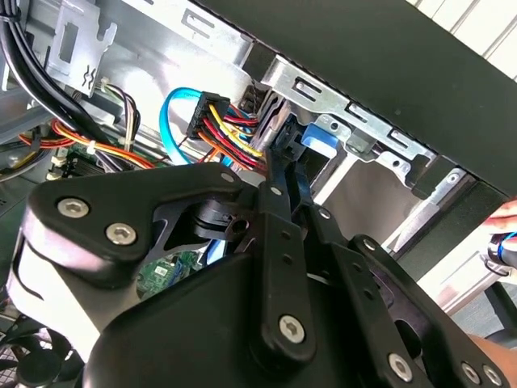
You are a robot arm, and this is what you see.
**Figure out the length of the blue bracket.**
0.7 inches

